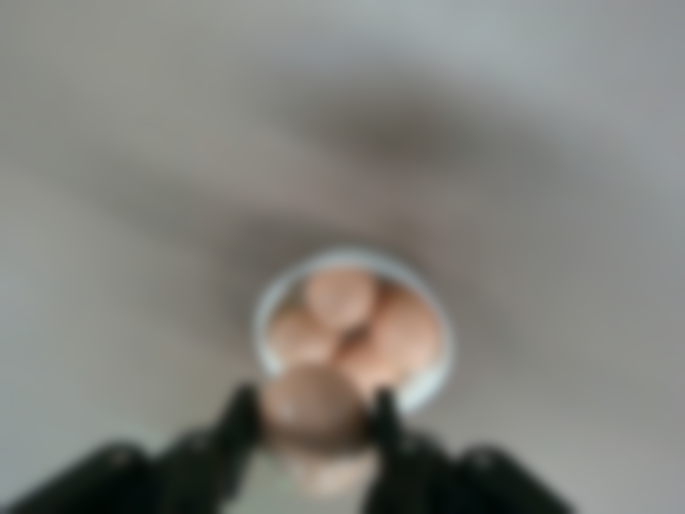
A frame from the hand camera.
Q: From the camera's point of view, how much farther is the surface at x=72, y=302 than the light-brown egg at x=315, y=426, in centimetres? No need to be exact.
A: 19
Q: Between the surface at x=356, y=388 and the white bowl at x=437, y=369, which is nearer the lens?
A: surface at x=356, y=388
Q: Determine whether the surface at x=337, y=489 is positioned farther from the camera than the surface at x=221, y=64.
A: No.
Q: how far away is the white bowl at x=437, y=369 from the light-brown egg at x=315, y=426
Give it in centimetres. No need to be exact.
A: 14
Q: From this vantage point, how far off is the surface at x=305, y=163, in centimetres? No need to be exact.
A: 25
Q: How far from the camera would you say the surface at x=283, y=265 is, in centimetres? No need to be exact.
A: 29
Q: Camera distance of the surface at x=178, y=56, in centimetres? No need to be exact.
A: 23
